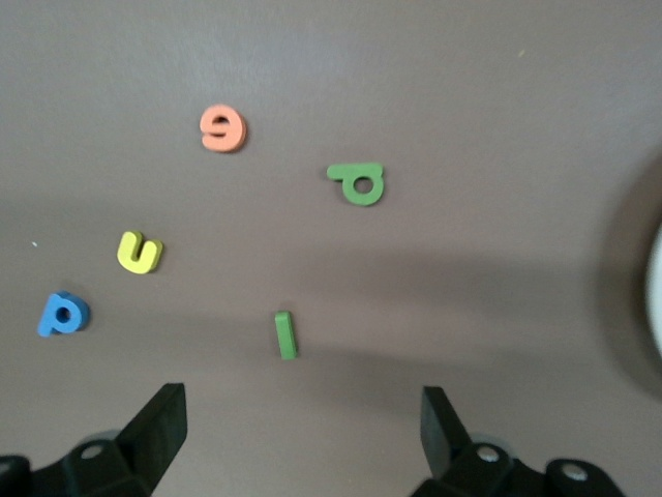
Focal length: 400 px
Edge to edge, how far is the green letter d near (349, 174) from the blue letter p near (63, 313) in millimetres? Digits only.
182

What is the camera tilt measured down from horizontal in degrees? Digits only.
78

